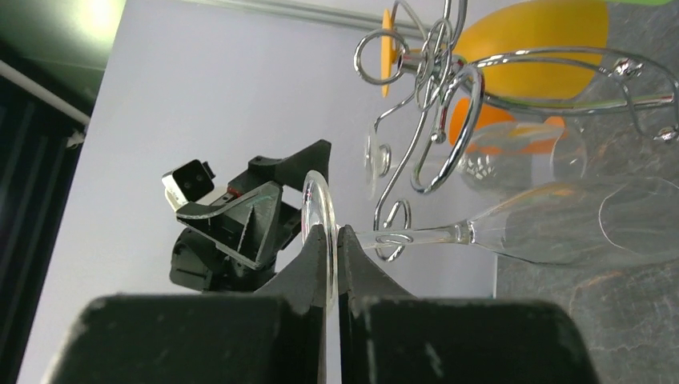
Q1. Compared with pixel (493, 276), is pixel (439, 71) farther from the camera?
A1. nope

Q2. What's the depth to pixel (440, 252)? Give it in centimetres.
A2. about 79.4cm

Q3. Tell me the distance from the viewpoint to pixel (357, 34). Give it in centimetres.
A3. about 86.6cm

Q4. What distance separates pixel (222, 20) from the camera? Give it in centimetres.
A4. about 83.8cm

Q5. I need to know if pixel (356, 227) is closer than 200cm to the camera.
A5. yep

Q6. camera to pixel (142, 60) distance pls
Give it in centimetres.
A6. about 80.2cm

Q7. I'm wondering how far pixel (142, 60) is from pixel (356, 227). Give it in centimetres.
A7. about 63.3cm

